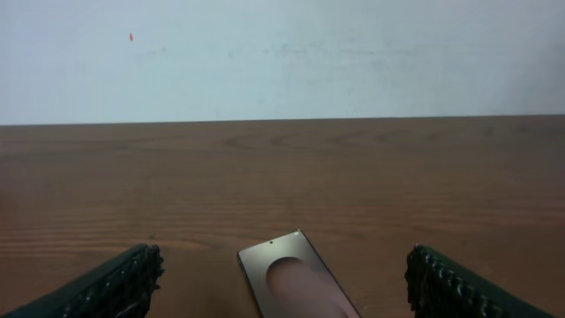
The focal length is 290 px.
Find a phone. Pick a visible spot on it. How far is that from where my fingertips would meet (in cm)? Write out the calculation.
Where the fingertips would meet: pixel (282, 260), depth ≈ 9.5 cm
Phone: pixel (297, 291), depth ≈ 26.0 cm
Forward = object depth - fingertip depth = 26.0 - 9.5 = 16.5 cm
Right of the fingertips ≈ 1.2 cm
Down from the fingertips ≈ 8.6 cm
Total distance = √(forward² + right² + down²) = √(16.5² + 1.2² + 8.6²) = 18.6 cm
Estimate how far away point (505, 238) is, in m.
0.33
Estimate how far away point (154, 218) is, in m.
0.35
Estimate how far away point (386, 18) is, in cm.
54.7
